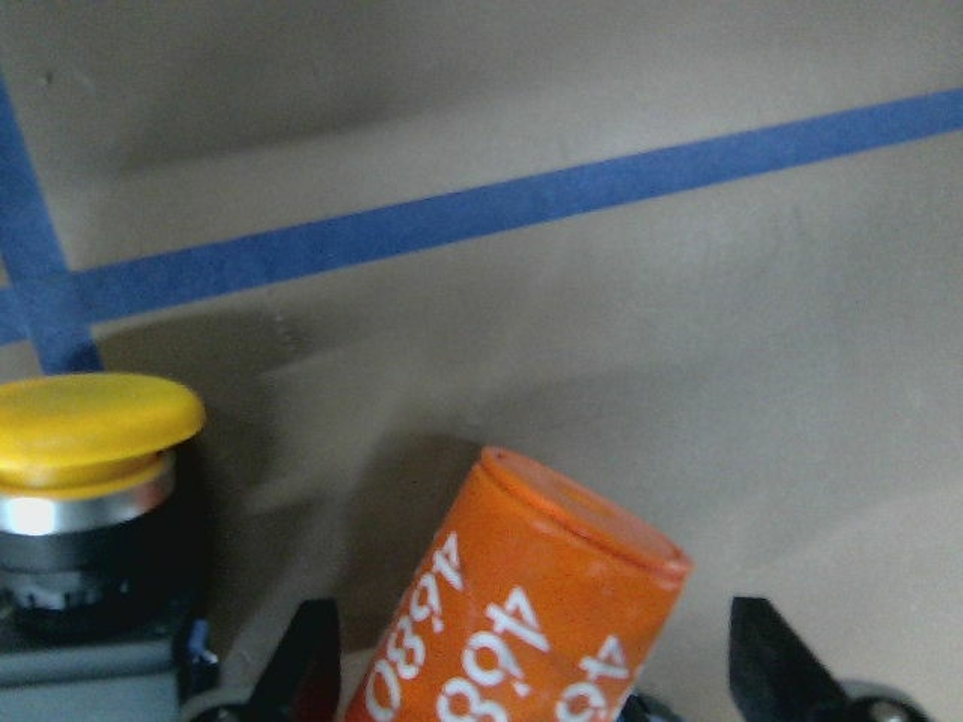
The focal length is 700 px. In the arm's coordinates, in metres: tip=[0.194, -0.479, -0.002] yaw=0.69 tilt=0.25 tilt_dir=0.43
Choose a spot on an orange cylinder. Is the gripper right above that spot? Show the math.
Orange cylinder: pixel (539, 597)
Where the gripper would land: (539, 613)
Offset right in the picture ≈ -0.012 m
Offset up in the picture ≈ 0.026 m
Picture right, in the arm's axes = (cos(yaw), sin(yaw)) = (cos(0.69), sin(0.69)) = (0.771, 0.637)
Picture up, in the arm's axes = (-sin(yaw), cos(yaw)) = (-0.637, 0.771)
Move = offset right * picture right + offset up * picture up = -0.012 * (0.771, 0.637) + 0.026 * (-0.637, 0.771) = (-0.026, 0.012) m
New position = tip + move = (0.194, -0.479) + (-0.026, 0.012) = (0.168, -0.467) m
Distance to move = sqrt((-0.026)^2 + 0.012^2) = 0.029 m
Lined up (within 0.02 m)? 0.029 >= 0.02, so no
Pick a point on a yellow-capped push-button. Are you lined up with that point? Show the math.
Yellow-capped push-button: pixel (82, 435)
Where the gripper would land: (539, 613)
Offset right in the picture ≈ -0.081 m
Offset up in the picture ≈ 0.057 m
Picture right, in the arm's axes = (cos(yaw), sin(yaw)) = (cos(0.69), sin(0.69)) = (0.771, 0.637)
Picture up, in the arm's axes = (-sin(yaw), cos(yaw)) = (-0.637, 0.771)
Move = offset right * picture right + offset up * picture up = -0.081 * (0.771, 0.637) + 0.057 * (-0.637, 0.771) = (-0.099, -0.008) m
New position = tip + move = (0.194, -0.479) + (-0.099, -0.008) = (0.095, -0.487) m
Distance to move = sqrt((-0.099)^2 + (-0.008)^2) = 0.099 m
Lined up (within 0.02 m)? 0.099 >= 0.02, so no
